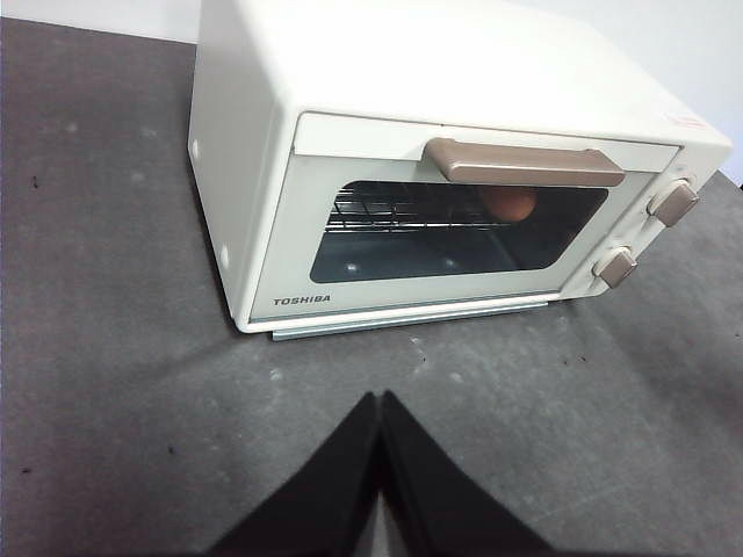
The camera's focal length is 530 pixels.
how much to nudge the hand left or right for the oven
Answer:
3.8 cm right
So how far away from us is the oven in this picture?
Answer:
27.5 cm
